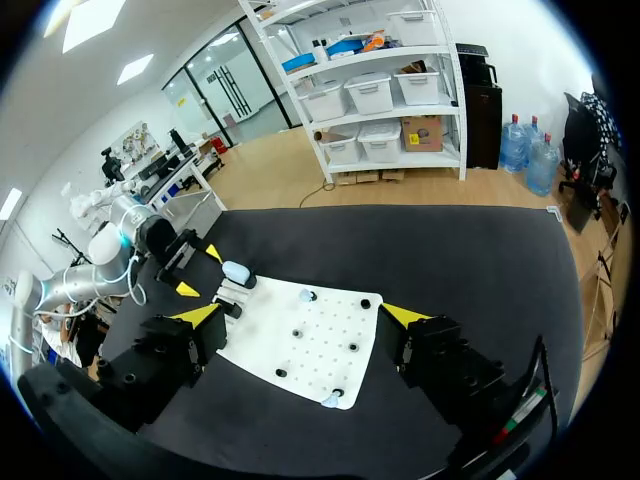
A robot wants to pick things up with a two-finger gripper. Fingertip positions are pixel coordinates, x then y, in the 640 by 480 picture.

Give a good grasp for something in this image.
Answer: [[235, 288], [247, 265]]

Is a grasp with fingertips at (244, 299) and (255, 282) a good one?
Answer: No

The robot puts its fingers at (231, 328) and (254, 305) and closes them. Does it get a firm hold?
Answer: Yes

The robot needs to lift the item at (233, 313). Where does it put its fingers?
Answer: [[232, 334], [251, 298]]

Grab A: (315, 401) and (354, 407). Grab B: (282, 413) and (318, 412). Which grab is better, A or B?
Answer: A

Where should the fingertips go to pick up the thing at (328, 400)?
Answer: [[320, 394], [351, 400]]

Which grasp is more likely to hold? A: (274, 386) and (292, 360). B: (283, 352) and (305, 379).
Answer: A

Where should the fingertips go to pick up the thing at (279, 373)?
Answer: [[283, 362], [283, 384]]

